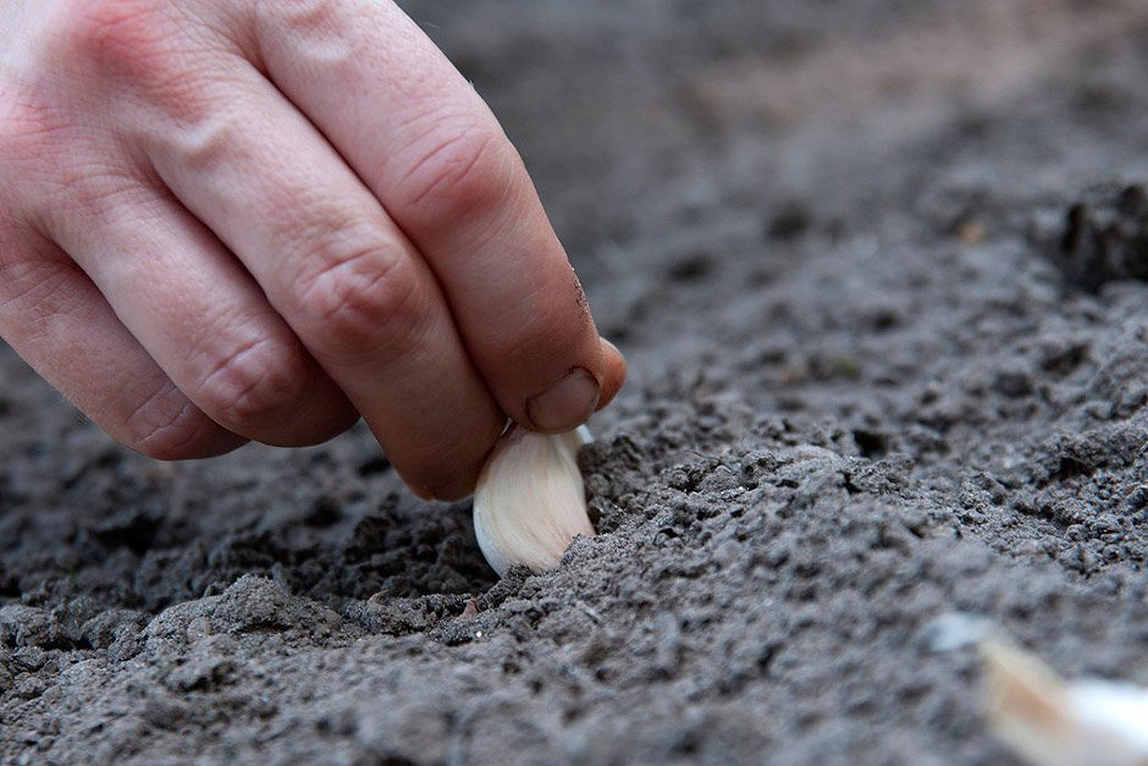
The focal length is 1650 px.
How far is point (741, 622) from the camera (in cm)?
21.0
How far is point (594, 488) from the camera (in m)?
0.258
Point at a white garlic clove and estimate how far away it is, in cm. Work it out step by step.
Pixel: (531, 500)
Edges: (503, 573), (550, 435)
Size in pixels = sqrt((550 - 503)^2 + (573 - 435)^2) = 146 px
Physical size: about 2.2 cm
Distance from the camera = focal length * physical size / size in pixels = 1650 * 2.2 / 146 = 24.9 cm
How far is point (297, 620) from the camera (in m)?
0.236
